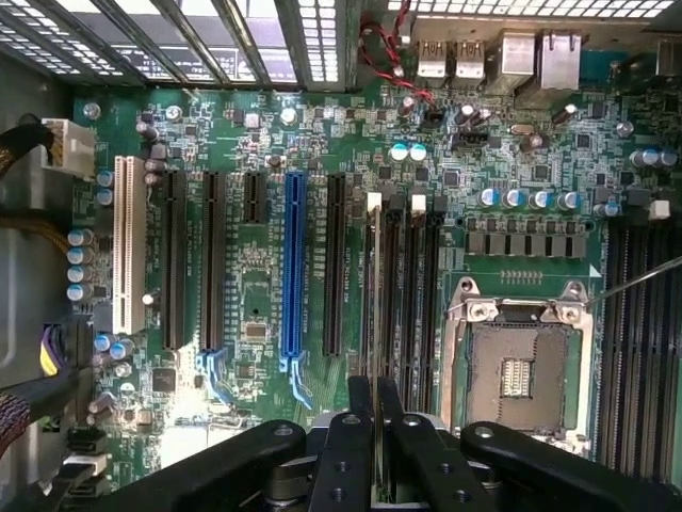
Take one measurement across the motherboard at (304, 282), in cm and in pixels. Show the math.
Actual span ≈ 27.0 cm
Edge pixels: (69, 290), (605, 274)
Span in the image = √((605 − 69)² + (290 − 274)²) = 536 px
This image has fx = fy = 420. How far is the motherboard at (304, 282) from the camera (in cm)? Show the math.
Depth = focal length × actual span ÷ span in the image = 420 × 27.0 ÷ 536 = 21.2 cm
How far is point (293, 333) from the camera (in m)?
0.21
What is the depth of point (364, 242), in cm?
21.4
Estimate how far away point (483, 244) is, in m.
0.21
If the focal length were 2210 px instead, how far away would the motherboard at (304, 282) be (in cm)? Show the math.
Depth = focal length × actual span ÷ span in the image = 2210 × 27.0 ÷ 536 = 111.3 cm
